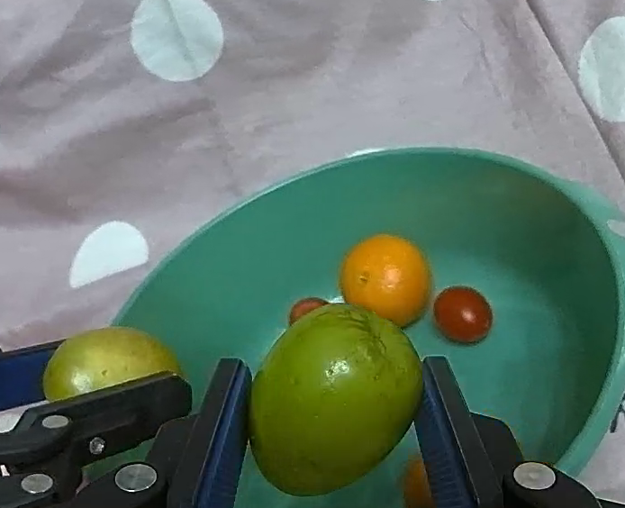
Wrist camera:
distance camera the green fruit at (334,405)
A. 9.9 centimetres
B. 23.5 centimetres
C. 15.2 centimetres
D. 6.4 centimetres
A. 9.9 centimetres
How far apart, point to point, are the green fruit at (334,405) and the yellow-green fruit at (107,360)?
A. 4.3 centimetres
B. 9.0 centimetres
B. 9.0 centimetres
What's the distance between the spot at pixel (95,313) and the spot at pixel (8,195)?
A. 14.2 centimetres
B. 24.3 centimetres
A. 14.2 centimetres
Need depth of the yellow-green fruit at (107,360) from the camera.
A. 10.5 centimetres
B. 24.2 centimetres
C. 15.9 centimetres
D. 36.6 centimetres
C. 15.9 centimetres
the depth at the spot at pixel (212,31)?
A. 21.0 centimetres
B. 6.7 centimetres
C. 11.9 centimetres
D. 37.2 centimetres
D. 37.2 centimetres
